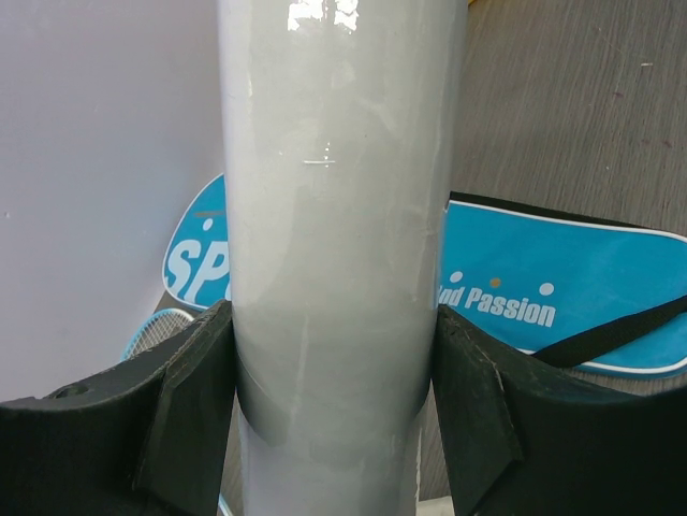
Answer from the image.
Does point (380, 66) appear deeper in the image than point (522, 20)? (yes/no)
No.
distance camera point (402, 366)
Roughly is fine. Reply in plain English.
It's 11cm away.
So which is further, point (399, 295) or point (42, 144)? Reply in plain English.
Point (42, 144) is farther.
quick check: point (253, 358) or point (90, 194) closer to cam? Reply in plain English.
Point (253, 358) sits closer.
